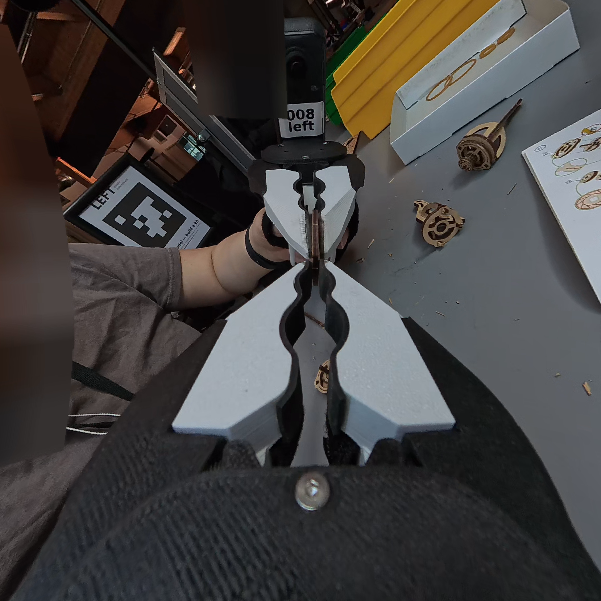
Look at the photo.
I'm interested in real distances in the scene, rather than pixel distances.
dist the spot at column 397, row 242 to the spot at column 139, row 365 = 34.8 cm
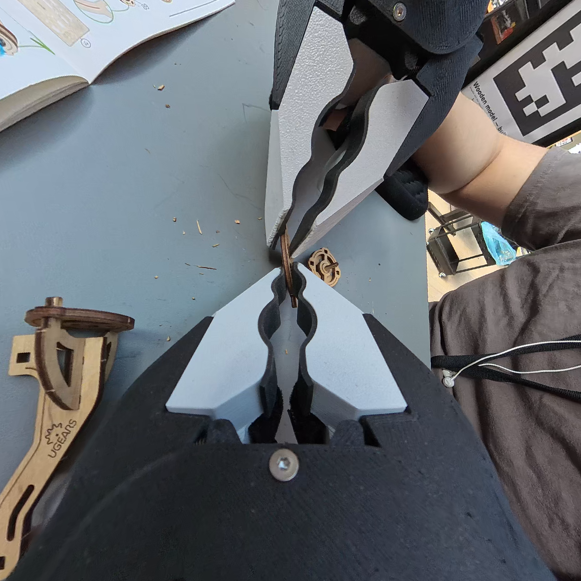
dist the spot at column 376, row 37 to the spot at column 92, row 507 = 19.1 cm
